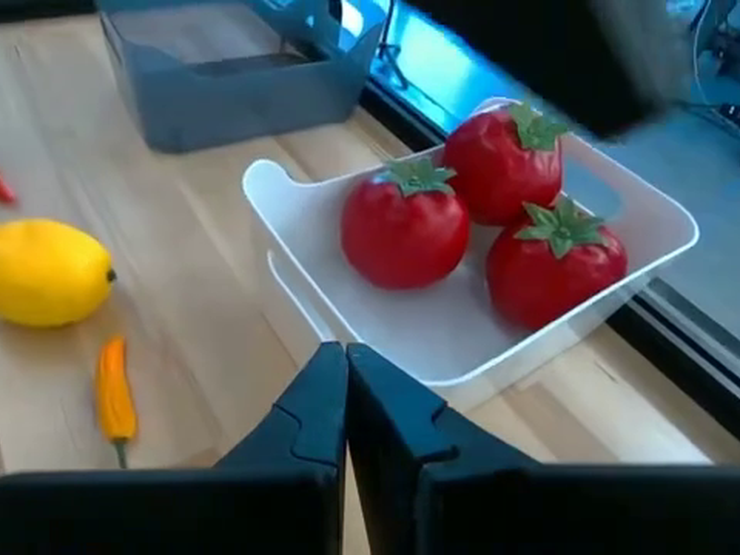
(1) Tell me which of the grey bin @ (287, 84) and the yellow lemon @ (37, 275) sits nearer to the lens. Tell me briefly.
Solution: It looks like the yellow lemon is nearer.
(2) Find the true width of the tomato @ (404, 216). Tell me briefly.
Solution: Close to 6.6cm.
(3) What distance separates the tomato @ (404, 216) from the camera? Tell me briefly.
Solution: 24.8cm.
